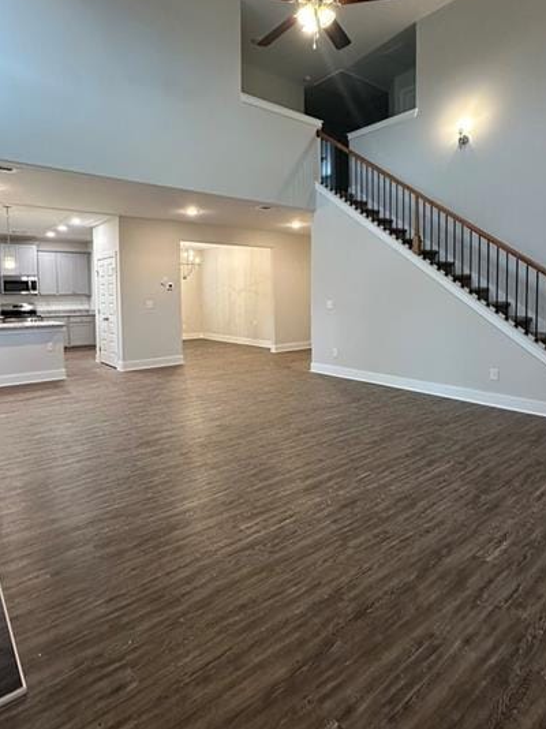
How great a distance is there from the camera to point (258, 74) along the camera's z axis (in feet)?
28.2

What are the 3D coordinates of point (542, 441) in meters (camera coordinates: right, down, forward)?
(2.48, 0.67, 4.39)

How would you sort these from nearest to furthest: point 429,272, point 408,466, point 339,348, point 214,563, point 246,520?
point 214,563, point 246,520, point 408,466, point 429,272, point 339,348

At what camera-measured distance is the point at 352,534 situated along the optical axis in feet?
9.06

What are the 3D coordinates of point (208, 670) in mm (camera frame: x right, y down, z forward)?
(-259, 1152, 1800)

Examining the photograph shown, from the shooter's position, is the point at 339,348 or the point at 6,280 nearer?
the point at 339,348

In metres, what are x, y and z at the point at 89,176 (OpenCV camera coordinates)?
(-2.17, -2.22, 4.77)

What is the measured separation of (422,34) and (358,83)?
2969mm

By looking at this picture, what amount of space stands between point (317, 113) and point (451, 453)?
32.1ft

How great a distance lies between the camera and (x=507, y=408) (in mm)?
5417

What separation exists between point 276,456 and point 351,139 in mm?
7035

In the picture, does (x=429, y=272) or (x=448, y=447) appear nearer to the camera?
(x=448, y=447)

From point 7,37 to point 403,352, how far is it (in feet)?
19.9

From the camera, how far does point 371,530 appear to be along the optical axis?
282cm

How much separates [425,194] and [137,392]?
569cm

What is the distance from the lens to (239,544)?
264 cm

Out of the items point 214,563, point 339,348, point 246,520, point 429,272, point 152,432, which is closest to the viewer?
point 214,563

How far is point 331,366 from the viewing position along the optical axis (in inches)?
291

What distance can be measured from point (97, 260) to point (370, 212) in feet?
17.0

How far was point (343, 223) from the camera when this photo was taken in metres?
6.87

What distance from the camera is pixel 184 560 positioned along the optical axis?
2.47 m

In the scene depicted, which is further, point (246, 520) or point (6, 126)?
point (6, 126)

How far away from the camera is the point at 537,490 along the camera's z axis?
134 inches
